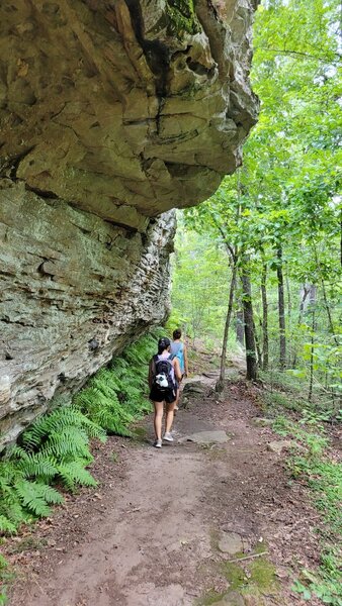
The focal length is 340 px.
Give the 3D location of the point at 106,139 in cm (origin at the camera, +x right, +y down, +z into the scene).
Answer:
(-92, -234, 483)

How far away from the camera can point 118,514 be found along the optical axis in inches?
189

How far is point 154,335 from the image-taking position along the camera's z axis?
47.1 feet

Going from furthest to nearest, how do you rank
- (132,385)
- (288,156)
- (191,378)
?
(191,378) > (288,156) > (132,385)

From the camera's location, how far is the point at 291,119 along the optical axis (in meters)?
10.4

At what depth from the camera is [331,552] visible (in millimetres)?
4141

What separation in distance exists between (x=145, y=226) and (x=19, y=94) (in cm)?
431

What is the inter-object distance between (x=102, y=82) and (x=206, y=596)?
5.81 metres

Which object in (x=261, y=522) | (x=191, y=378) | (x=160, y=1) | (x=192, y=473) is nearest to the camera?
(x=160, y=1)

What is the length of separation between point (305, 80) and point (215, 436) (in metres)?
10.8

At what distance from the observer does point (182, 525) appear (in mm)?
4562

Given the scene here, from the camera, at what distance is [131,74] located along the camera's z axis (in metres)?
3.89

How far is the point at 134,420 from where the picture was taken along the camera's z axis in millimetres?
8531

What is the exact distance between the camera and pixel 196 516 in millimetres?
4770

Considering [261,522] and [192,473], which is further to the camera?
[192,473]

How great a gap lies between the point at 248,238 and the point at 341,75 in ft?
14.6

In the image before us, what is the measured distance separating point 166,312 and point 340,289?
7.70 m

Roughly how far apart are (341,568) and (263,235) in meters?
7.54

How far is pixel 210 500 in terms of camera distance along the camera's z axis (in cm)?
520

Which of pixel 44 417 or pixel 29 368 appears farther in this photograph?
pixel 44 417

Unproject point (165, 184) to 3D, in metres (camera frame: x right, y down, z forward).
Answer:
(-0.10, -2.19, 6.20)

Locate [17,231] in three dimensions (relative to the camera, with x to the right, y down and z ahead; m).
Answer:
(-2.14, -1.00, 4.70)
